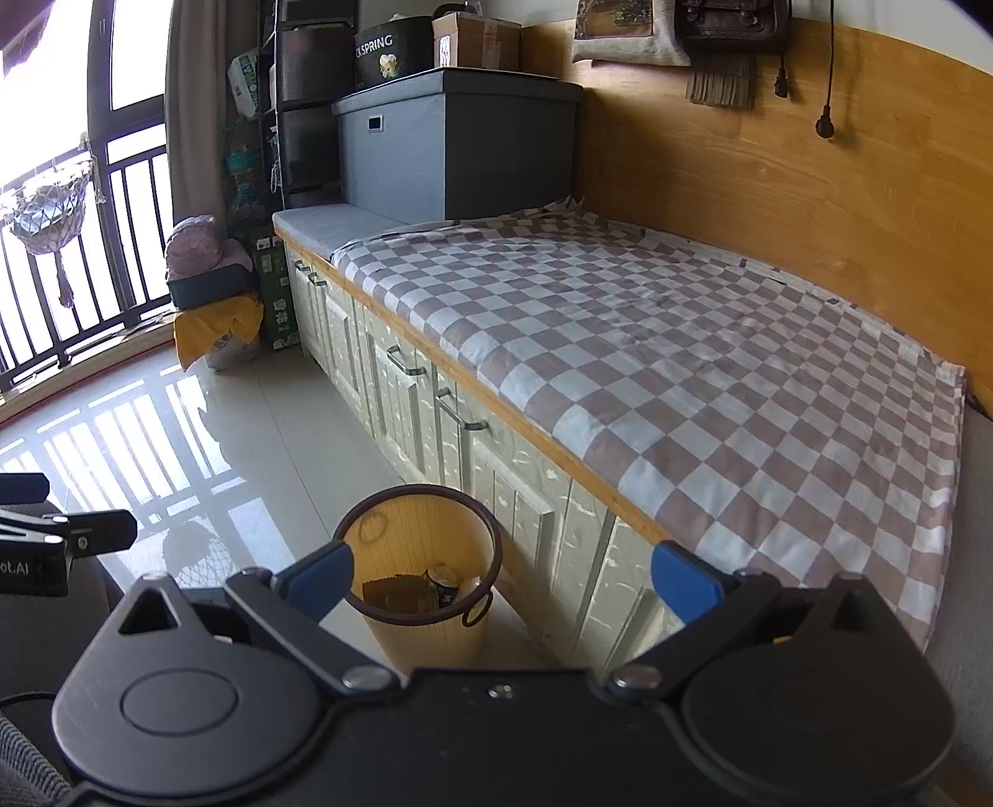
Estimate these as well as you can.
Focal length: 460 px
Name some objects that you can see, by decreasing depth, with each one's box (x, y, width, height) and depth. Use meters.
- yellow cloth: [174, 294, 90, 76]; 1.317 m
- pink bag: [164, 215, 61, 66]; 1.222 m
- black round container: [355, 16, 79, 73]; 0.915 m
- brown cardboard box: [433, 12, 88, 59]; 0.844 m
- gray storage box: [332, 68, 251, 155]; 0.780 m
- yellow trash bin: [335, 485, 167, 188]; 0.751 m
- black power plug: [815, 105, 20, 34]; 0.487 m
- checkered bed sheet: [331, 203, 633, 442]; 0.399 m

